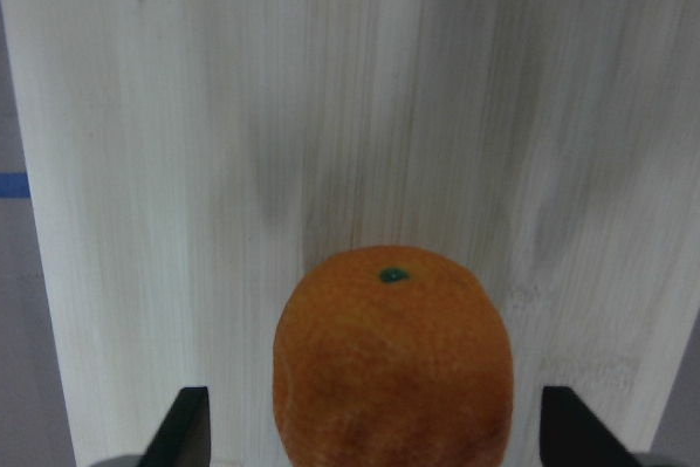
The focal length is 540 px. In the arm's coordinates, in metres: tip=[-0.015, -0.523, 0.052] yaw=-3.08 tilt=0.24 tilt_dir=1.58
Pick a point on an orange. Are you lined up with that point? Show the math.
Orange: pixel (392, 369)
Where the gripper would land: (370, 401)
Gap right in the picture ~ 0.005 m
Gap up in the picture ~ 0.026 m
Picture right, in the arm's axes = (cos(yaw), sin(yaw)) = (cos(-3.08), sin(-3.08)) = (-0.998, -0.062)
Picture up, in the arm's axes = (-sin(yaw), cos(yaw)) = (0.062, -0.998)
Move = gap right * picture right + gap up * picture up = 0.005 * (-0.998, -0.062) + 0.026 * (0.062, -0.998) = (-0.003, -0.026) m
Target = tip + move = (-0.015, -0.523) + (-0.003, -0.026) = (-0.018, -0.549) m
Length of the move = sqrt((-0.003)**2 + (-0.026)**2) = 0.026 m
Lined up (within 0.02 m)? 0.026 >= 0.02, so no
